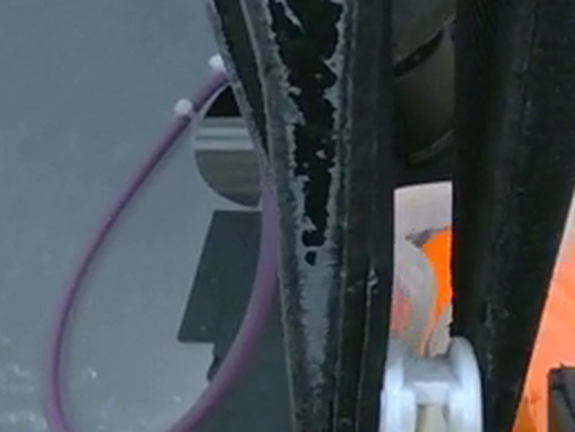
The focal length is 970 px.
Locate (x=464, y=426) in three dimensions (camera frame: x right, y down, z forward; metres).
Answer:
(0.017, 0.021, 0.095)

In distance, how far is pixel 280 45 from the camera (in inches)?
3.01

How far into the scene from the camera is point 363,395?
92mm

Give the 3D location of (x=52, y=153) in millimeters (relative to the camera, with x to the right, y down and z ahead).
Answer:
(-112, -31, 520)

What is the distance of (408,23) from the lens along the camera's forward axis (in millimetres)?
331

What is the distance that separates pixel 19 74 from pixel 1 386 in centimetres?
18.4

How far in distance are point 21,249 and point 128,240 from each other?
0.053m

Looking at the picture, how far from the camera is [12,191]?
0.514 meters

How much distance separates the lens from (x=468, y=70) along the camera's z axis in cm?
8.5

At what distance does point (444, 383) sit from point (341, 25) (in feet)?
0.131

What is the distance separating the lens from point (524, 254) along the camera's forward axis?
85mm

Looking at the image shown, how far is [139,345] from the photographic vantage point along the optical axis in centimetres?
44.1

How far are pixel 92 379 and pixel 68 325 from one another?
0.031 metres

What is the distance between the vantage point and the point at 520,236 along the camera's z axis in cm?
8.4

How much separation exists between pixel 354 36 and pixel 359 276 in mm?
21

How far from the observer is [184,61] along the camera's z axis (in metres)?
0.528

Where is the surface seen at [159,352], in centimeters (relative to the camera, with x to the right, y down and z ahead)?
(-5.1, 5.8, 43.6)
